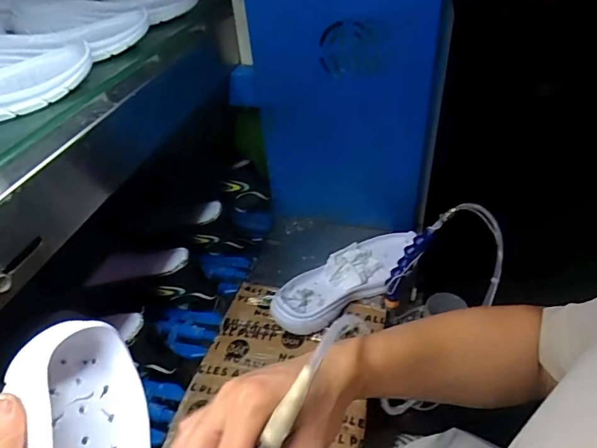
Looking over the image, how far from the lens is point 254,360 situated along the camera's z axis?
651mm

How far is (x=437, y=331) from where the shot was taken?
1.213ft

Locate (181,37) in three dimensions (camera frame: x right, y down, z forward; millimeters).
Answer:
(-190, -303, 718)

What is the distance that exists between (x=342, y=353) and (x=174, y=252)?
19.39 inches

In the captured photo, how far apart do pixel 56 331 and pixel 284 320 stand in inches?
14.87

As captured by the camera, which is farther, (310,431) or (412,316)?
(412,316)

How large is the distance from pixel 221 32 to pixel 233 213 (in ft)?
1.281

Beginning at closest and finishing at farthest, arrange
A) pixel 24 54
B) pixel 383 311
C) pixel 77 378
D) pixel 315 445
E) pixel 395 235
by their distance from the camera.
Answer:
pixel 315 445
pixel 77 378
pixel 24 54
pixel 383 311
pixel 395 235

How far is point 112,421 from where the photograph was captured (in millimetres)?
323

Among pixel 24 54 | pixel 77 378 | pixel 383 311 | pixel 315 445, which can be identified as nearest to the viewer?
pixel 315 445

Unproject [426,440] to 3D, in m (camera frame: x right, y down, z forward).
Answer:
(0.189, 0.321, 0.657)

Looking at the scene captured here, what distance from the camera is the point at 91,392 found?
1.068 feet

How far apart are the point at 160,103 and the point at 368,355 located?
0.611 metres

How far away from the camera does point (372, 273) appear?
2.475ft

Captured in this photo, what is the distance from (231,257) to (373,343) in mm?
565

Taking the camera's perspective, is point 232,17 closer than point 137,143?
Yes

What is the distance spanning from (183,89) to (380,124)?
0.386m

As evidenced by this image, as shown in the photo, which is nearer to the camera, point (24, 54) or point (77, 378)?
point (77, 378)

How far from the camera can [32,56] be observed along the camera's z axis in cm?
56.6

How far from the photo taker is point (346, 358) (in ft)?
1.087

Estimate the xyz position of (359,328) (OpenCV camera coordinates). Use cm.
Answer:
(9.5, 16.2, 68.3)

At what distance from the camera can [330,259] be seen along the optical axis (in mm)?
748

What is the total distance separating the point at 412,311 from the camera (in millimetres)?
773
